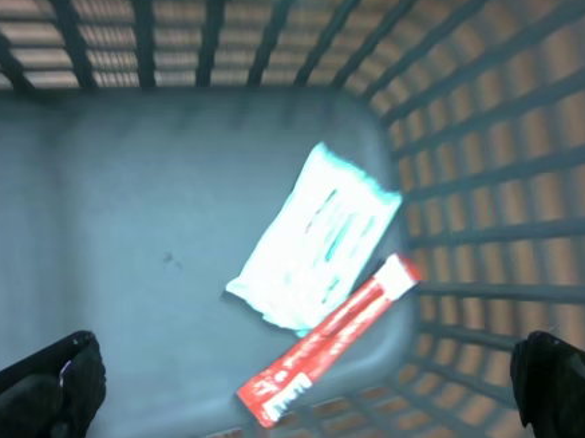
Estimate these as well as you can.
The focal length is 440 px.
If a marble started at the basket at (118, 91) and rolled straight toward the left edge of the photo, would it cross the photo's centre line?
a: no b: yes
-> a: no
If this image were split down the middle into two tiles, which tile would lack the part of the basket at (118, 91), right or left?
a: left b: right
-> b: right
